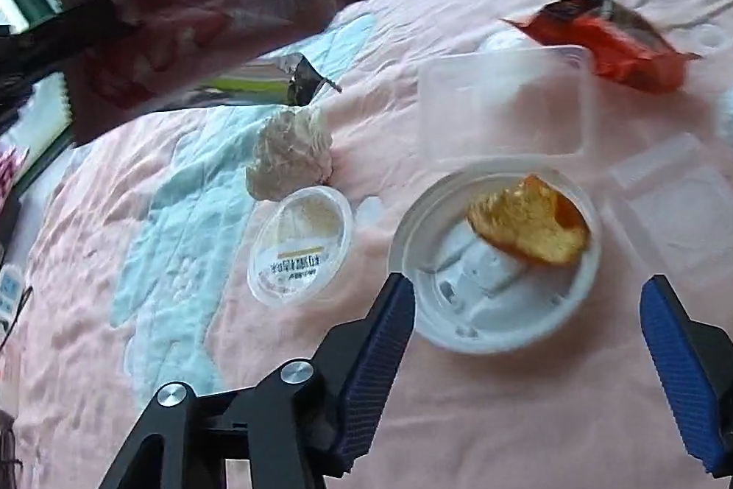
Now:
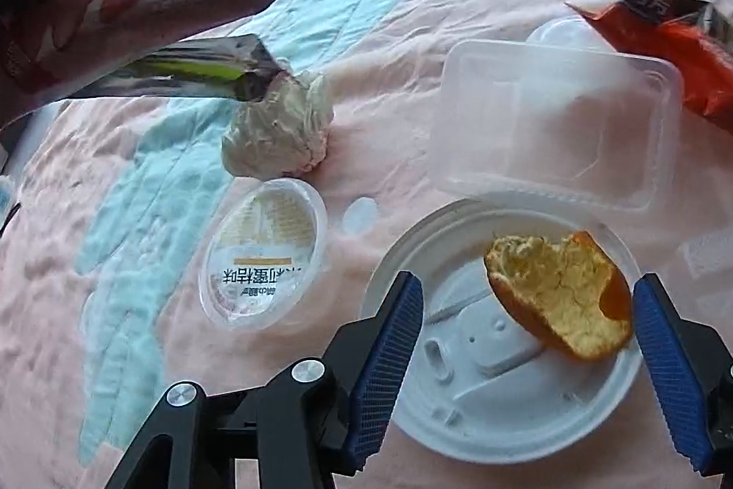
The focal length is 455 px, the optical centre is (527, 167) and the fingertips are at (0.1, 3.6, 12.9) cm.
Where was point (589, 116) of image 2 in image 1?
[531, 99]
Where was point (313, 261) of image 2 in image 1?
[343, 241]
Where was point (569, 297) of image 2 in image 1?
[539, 225]
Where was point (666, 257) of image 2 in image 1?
[605, 183]
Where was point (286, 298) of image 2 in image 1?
[325, 276]
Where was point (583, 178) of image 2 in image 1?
[536, 144]
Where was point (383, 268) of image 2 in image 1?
[395, 243]
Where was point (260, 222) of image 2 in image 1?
[294, 224]
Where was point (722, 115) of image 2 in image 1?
[631, 78]
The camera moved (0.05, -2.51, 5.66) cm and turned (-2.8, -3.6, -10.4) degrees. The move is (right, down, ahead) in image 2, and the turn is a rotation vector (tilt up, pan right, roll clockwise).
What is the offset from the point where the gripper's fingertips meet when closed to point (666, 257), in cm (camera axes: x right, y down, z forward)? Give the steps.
Match in image 1: (605, 183)
Lens distortion: small
Corrected for the turn = (605, 183) rotated by (2.8, 3.6, 10.4) degrees = (632, 178)
Parallax in y = 178 - 257 = -79 px
Pixels from centre = 178 - 167 = 11 px
Depth = (focal length * move down - pixels from centre * move ahead) / parallax = (455 * (-2.51) - 11 * 5.66) / (-79) = (-1142.05 - 62.26) / (-79) = -1204.31 / (-79) = 15.2 cm
Right of the camera: about 4.9 cm
Down from the camera: about 3.2 cm
From the fingertips = (right, down, depth) - fingertips = (4.9, 3.2, 15.2) - (0.1, 3.6, 12.9) = (4.8, -0.4, 2.3) cm
Would closing now pinch that exact spot? no
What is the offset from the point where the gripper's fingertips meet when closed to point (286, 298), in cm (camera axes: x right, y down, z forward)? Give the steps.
Match in image 1: (325, 276)
Lens distortion: too large to triangulate
Estimated depth: about 13.7 cm
Right of the camera: about -8.4 cm
Down from the camera: about 4.6 cm
From the fingertips = (right, down, depth) - fingertips = (-8.4, 4.6, 13.7) - (0.1, 3.6, 12.9) = (-8.5, 1.0, 0.8) cm
Would closing now pinch that exact spot? no
